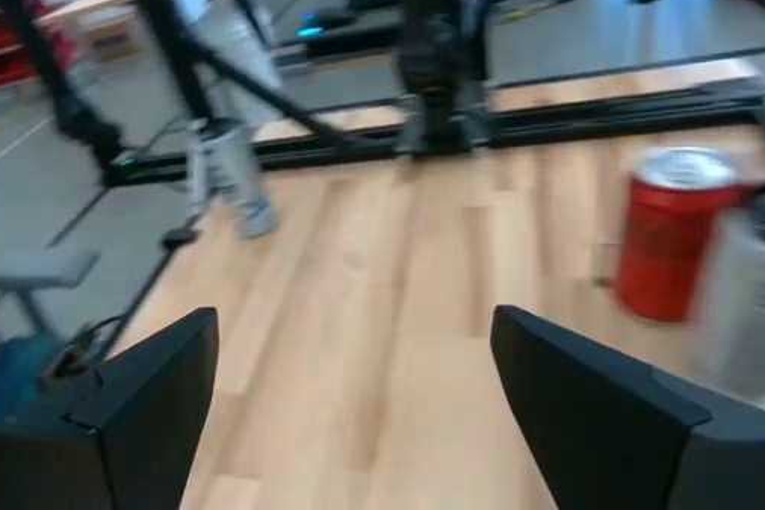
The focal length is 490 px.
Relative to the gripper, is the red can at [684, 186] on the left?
no
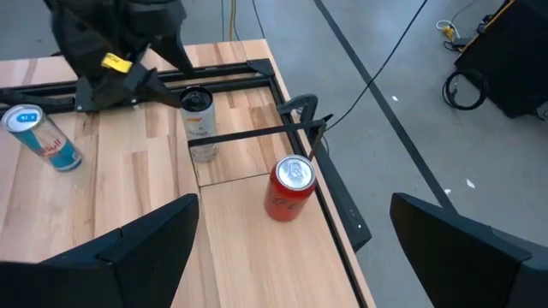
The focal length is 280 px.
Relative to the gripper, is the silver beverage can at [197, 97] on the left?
yes
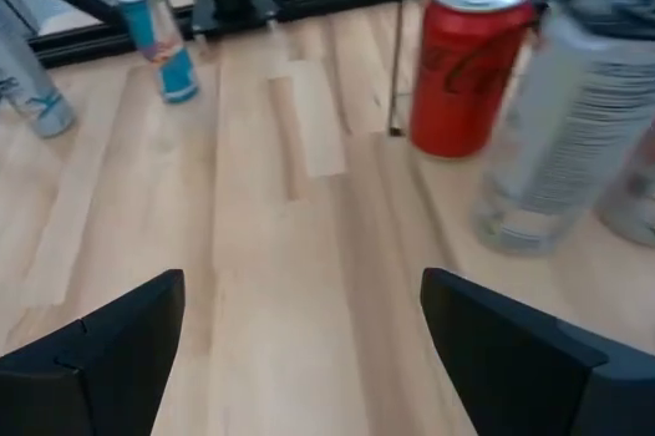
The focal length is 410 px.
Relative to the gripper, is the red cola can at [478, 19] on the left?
no
